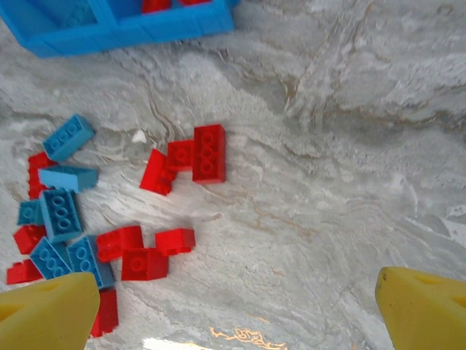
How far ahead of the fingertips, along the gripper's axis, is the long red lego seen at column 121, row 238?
19.0 centimetres
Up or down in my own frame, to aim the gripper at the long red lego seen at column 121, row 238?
Down
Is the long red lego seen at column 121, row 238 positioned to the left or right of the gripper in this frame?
Left
